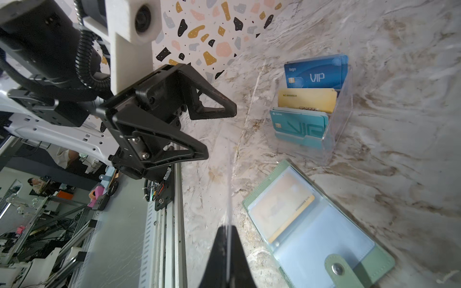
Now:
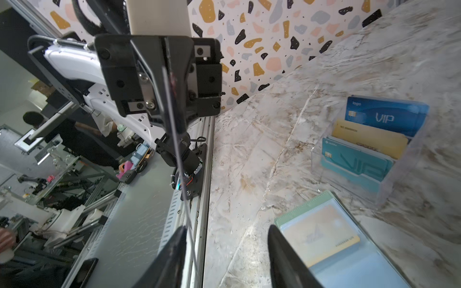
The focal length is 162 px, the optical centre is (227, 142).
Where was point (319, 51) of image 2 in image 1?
[264, 27]
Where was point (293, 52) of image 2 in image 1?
[239, 33]
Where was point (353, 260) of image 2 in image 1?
[311, 218]
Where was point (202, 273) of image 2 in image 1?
[184, 278]
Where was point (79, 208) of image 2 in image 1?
[54, 252]
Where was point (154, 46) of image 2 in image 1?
moved
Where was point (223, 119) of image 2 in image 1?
[186, 117]
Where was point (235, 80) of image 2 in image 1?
hidden
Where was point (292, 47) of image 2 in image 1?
[236, 28]
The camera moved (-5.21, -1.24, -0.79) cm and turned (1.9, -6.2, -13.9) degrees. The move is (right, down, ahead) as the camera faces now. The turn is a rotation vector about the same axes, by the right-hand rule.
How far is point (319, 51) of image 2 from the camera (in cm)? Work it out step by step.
Same point in image 1: (264, 27)
Lens distortion: small, but non-square pixels can throw off triangulation
Depth by eye ≈ 60.4 cm
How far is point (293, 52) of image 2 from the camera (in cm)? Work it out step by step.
Same point in image 1: (239, 33)
Lens distortion: small, but non-square pixels can throw off triangulation
Depth by eye ≈ 60.8 cm
